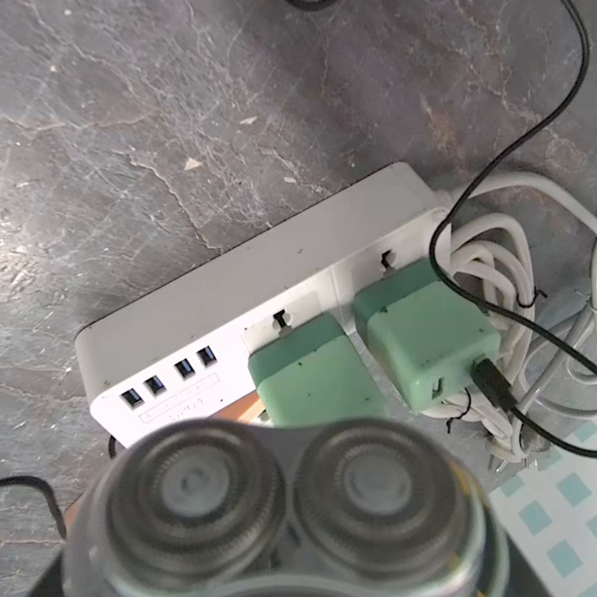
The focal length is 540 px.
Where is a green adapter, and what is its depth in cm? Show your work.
Pixel: (424, 331)
Endpoints: (380, 364), (468, 302)
Span in the image = sqrt((468 - 380)^2 + (364 - 302)^2) = 108 px
True span ≈ 4.1 cm
Distance = focal length * true span / span in the image = 540 * 4.1 / 108 = 20.5 cm
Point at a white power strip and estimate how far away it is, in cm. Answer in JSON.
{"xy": [162, 354], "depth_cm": 19.7}
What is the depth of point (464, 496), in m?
0.06
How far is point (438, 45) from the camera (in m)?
0.20
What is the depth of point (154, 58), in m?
0.16
